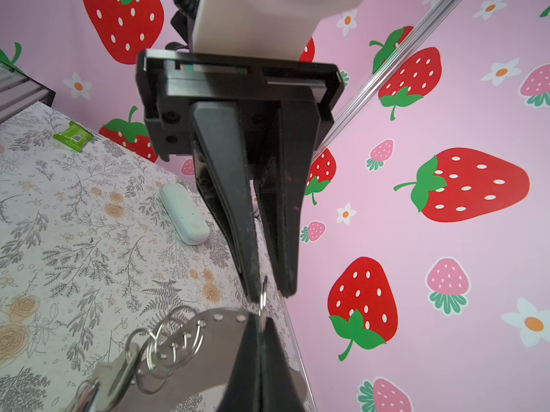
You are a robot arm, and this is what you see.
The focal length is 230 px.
Which is nearer to the camera, would you say: pixel (518, 259) or pixel (403, 171)? Reply in plain English.
Pixel (518, 259) is the nearer one.

Which is nearer to the camera, would you say: pixel (240, 258) or pixel (12, 234)? Reply in plain English.
Pixel (240, 258) is the nearer one.

Which is nearer to the camera, would you say: pixel (322, 83) or pixel (35, 131)? Reply in plain English.
Pixel (322, 83) is the nearer one.

At what distance from the camera does pixel (468, 249) appear? No need to be exact. Reply in plain English.
The depth is 0.47 m.

